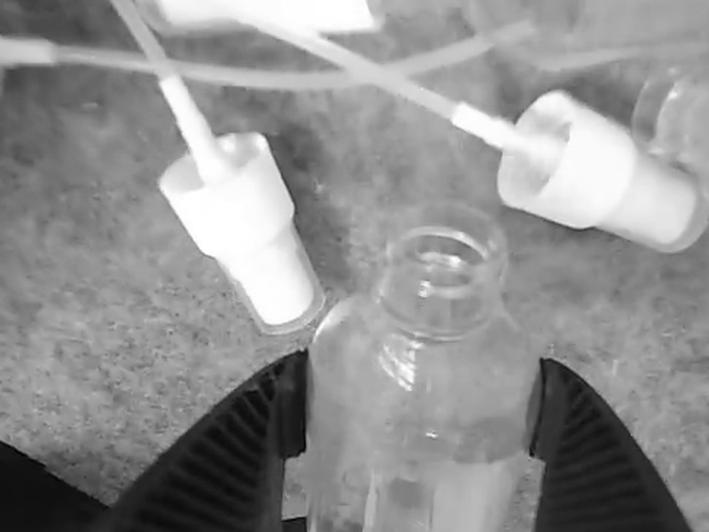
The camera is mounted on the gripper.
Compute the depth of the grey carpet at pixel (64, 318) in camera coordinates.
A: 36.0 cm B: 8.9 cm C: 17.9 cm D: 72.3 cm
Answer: C
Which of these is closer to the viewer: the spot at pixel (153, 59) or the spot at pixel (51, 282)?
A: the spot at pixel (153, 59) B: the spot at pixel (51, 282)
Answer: A
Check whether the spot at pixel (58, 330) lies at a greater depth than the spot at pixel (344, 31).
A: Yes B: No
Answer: A
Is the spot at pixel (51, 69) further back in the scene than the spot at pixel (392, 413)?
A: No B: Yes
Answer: B
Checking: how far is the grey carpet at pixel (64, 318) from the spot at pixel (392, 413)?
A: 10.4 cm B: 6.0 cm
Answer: A
